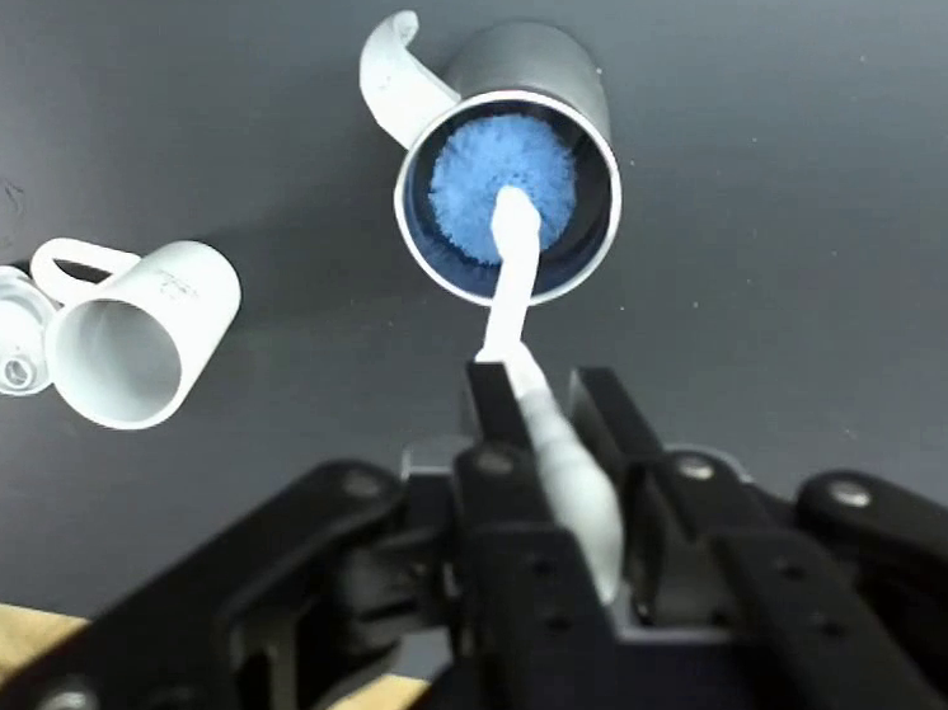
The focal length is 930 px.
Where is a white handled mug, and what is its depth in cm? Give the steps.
Position in the image: (136, 381)
Opposite edges: (45, 332), (222, 337)
Span in the image = √((222 - 45)² + (337 - 332)²) = 177 px
Actual span ≈ 10.3 cm
Depth = focal length · actual span / span in the image = 930 · 10.3 / 177 = 54.1 cm
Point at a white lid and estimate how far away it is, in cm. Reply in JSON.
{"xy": [0, 309], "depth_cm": 66.0}
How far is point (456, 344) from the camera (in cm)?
62.7
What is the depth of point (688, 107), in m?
0.545
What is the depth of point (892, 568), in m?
0.112
